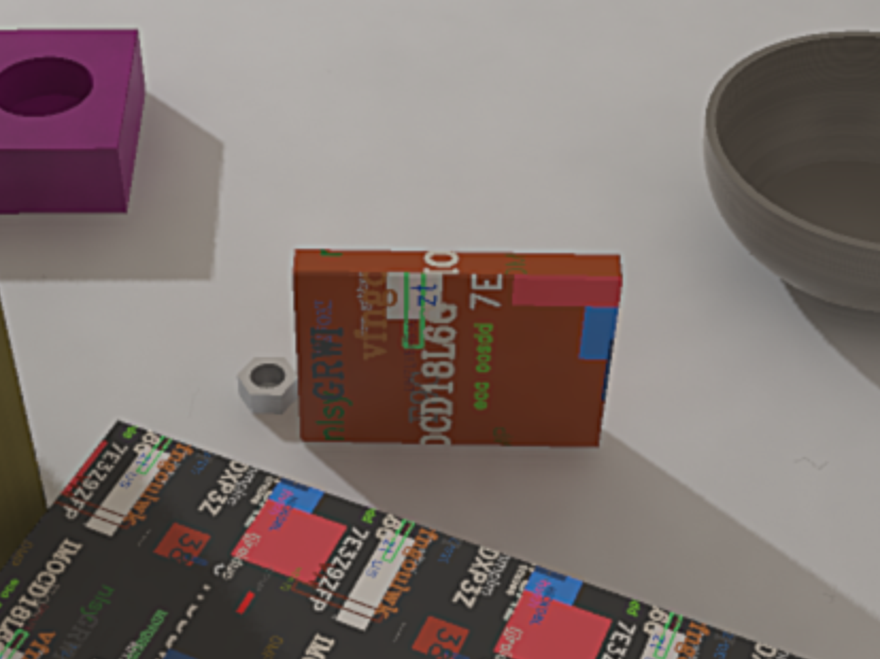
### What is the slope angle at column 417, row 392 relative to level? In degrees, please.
90

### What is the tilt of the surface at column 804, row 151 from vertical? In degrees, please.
46

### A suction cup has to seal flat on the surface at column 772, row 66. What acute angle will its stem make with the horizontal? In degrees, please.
5

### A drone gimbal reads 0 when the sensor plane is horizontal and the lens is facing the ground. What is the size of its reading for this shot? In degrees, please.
47

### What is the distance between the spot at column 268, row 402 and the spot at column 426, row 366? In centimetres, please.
5.5

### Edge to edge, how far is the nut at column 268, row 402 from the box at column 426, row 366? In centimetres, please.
0.6

